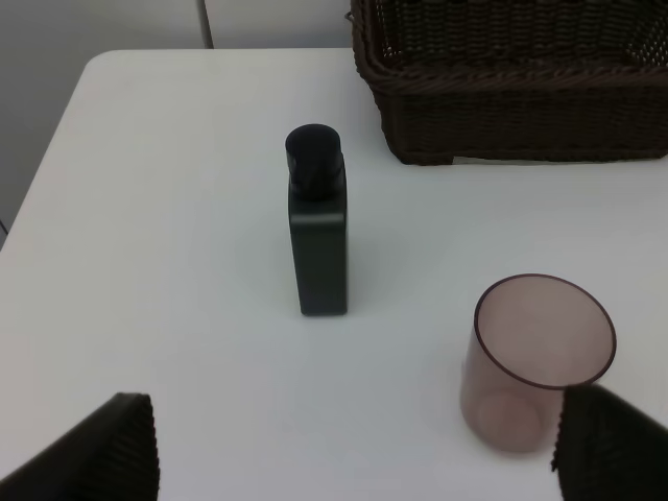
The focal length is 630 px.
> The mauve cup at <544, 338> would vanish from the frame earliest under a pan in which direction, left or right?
Left
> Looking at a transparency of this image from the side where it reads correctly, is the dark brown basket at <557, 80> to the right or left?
Right
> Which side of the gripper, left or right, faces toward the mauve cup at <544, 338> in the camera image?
Right
